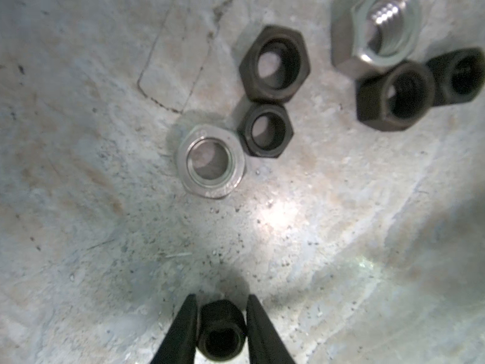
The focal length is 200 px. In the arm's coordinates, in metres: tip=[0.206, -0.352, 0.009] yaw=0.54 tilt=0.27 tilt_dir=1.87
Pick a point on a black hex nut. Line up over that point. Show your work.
Black hex nut: pixel (460, 71)
Spot straight below the gripper: (219, 304)
Error right in the image ≈ 0.091 m
Error up in the image ≈ 0.094 m
Image right, in the arm's axes = (cos(yaw), sin(yaw)) = (cos(0.54), sin(0.54)) = (0.858, 0.514)
Image up, in the arm's axes = (-sin(yaw), cos(yaw)) = (-0.514, 0.858)
Move = error right · image right + error up · image up = 0.091 · (0.858, 0.514) + 0.094 · (-0.514, 0.858) = (0.030, 0.127) m
Goal = tip + move = (0.206, -0.352) + (0.030, 0.127) = (0.236, -0.225) m
Distance to move = √(0.030² + 0.127²) = 0.130 m
Lined up already (within 0.02 m)? 0.130 ≥ 0.02, so no
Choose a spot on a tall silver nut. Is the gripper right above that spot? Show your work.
Tall silver nut: pixel (375, 27)
Spot straight below the gripper: (219, 304)
Error right in the image ≈ 0.058 m
Error up in the image ≈ 0.109 m
Image right, in the arm's axes = (cos(yaw), sin(yaw)) = (cos(0.54), sin(0.54)) = (0.858, 0.514)
Image up, in the arm's axes = (-sin(yaw), cos(yaw)) = (-0.514, 0.858)
Move = error right · image right + error up · image up = 0.058 · (0.858, 0.514) + 0.109 · (-0.514, 0.858) = (-0.006, 0.123) m
Goal = tip + move = (0.206, -0.352) + (-0.006, 0.123) = (0.200, -0.229) m
Distance to move = √((-0.006)² + 0.123²) = 0.123 m
Lined up (within 0.02 m)? 0.123 ≥ 0.02, so no
